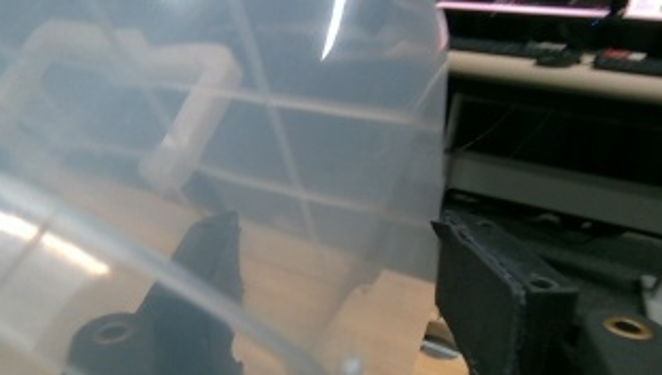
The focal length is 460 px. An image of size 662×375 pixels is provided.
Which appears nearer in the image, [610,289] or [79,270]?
[79,270]

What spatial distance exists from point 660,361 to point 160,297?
67 mm

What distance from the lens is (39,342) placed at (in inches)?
2.24

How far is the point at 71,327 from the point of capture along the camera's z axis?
0.058 m

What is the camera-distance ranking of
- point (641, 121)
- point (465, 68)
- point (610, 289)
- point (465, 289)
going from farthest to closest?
point (610, 289) > point (465, 68) > point (641, 121) > point (465, 289)

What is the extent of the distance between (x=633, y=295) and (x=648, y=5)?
3.010ft

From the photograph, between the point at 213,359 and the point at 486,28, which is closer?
the point at 213,359

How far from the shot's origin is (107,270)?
6.1 cm

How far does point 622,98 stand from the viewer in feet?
3.210

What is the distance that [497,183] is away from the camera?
1.667m

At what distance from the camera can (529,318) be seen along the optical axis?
7.5cm

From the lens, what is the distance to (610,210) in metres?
1.550

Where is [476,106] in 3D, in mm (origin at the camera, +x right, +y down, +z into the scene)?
(555, -307, 1832)

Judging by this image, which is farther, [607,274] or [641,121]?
[607,274]

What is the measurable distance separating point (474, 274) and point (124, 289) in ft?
0.209

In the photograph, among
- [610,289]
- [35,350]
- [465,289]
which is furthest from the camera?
[610,289]

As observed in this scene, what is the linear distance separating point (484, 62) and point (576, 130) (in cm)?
82.8

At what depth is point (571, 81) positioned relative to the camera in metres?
1.063

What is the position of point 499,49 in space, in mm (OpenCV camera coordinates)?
(461, -378, 1322)

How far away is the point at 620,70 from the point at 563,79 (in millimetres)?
205

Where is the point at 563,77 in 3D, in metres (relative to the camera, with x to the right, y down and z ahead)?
(0.529, -0.251, 1.103)

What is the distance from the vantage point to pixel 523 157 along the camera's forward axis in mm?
1886

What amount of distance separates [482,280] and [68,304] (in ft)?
0.227
